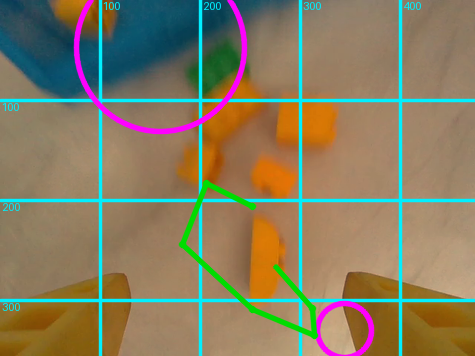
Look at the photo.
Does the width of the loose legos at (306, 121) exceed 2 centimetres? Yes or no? Yes
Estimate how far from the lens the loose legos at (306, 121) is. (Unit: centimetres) Approximately 21.2 centimetres
